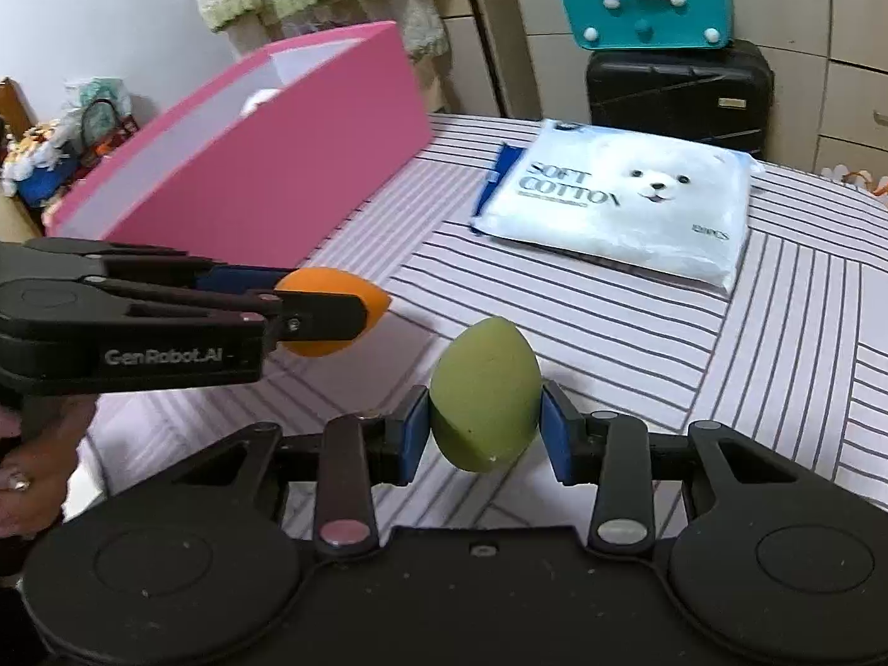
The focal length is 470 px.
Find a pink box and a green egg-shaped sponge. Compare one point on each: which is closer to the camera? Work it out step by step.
Pink box: at (210, 182), depth ≈ 23.3 cm
Green egg-shaped sponge: at (487, 378), depth ≈ 13.0 cm
Depths: 13.0 < 23.3
Closer: green egg-shaped sponge
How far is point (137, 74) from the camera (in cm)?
108.1
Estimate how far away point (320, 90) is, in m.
0.276
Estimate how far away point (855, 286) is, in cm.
19.2
